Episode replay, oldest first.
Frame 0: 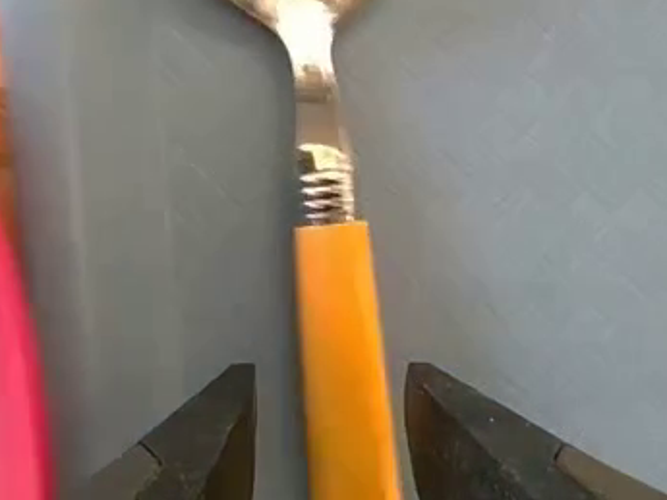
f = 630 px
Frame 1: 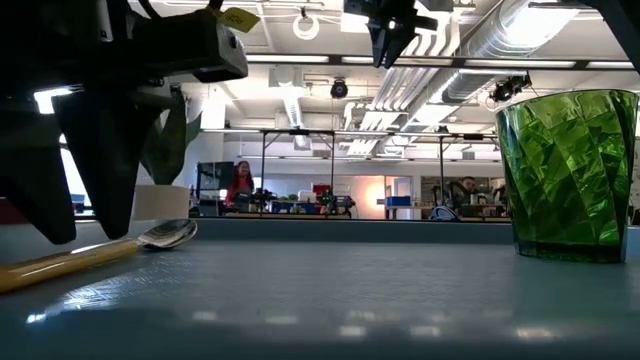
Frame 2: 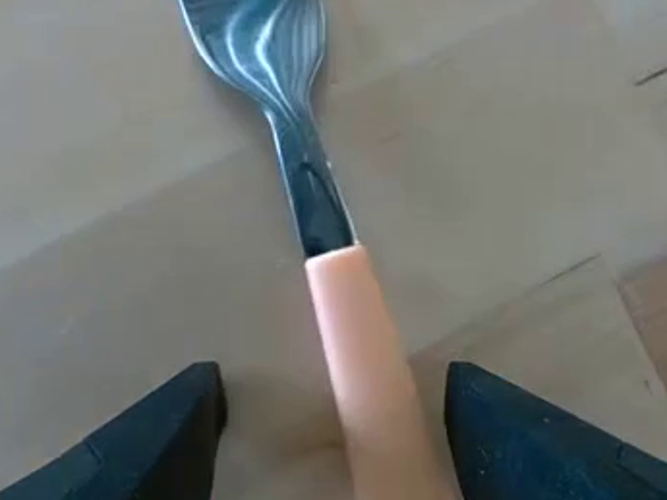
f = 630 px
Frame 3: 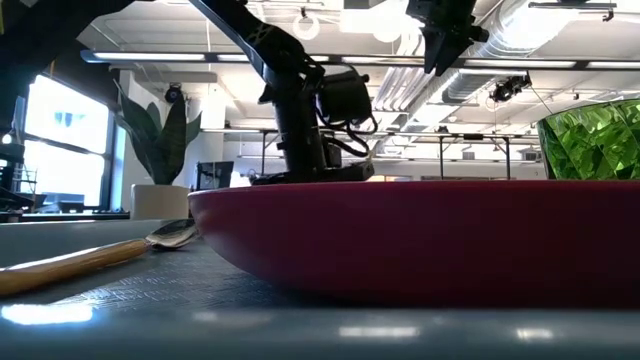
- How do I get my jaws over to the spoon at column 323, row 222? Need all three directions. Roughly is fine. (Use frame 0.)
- To get to the spoon at column 323, row 222: 0 cm left, 3 cm up and 1 cm forward.
